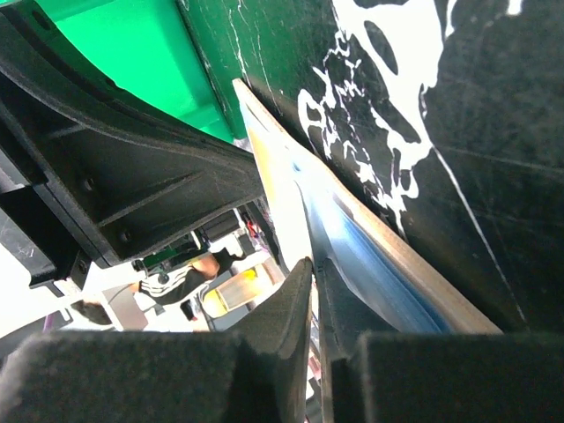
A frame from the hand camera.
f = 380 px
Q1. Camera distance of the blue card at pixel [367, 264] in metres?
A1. 0.109 meters

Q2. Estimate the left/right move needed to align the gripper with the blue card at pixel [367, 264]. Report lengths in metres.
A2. 0.016 meters right

